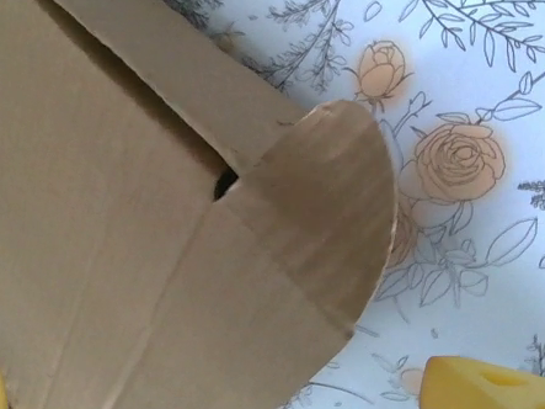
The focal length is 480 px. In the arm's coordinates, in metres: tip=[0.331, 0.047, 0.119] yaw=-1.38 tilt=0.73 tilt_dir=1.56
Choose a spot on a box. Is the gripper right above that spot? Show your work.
Box: at (92, 212)
Where the gripper would land: (305, 309)
Error right in the picture ≈ -0.093 m
Error up in the picture ≈ 0.005 m
Picture right, in the arm's axes = (cos(yaw), sin(yaw)) = (cos(-1.38), sin(-1.38)) = (0.190, -0.982)
Picture up, in the arm's axes = (-sin(yaw), cos(yaw)) = (0.982, 0.190)
Move = error right · picture right + error up · picture up = -0.093 · (0.190, -0.982) + 0.005 · (0.982, 0.190) = (-0.013, 0.092) m
New position = tip + move = (0.331, 0.047) + (-0.013, 0.092) = (0.318, 0.139) m
Length of the move = √((-0.013)² + 0.092²) = 0.093 m
Lined up (within 0.02 m)? 0.093 ≥ 0.02, so no
